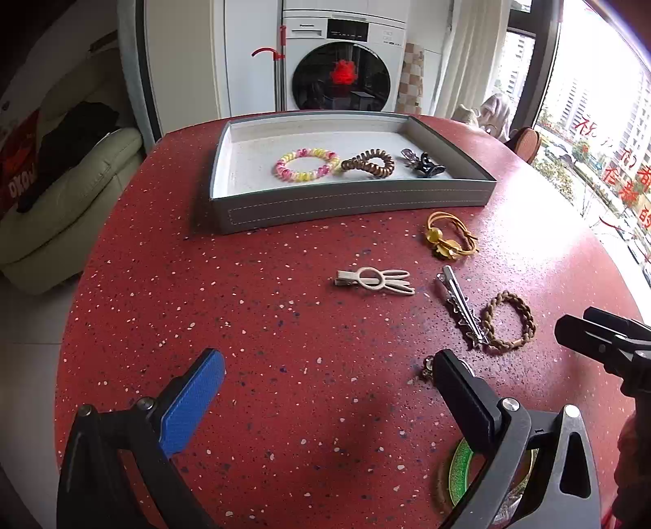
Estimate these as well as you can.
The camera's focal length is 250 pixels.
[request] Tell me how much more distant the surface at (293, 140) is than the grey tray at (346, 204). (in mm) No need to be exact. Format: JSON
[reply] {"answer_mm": 107}
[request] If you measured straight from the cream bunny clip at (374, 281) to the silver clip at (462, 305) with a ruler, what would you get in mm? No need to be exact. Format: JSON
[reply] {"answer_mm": 65}
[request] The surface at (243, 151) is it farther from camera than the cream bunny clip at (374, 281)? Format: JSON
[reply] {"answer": true}
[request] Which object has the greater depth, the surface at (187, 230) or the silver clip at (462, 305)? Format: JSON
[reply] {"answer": "surface at (187, 230)"}
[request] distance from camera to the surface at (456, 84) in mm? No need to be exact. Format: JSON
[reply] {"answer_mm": 838}
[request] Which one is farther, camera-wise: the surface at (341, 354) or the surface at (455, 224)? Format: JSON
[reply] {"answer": "surface at (455, 224)"}
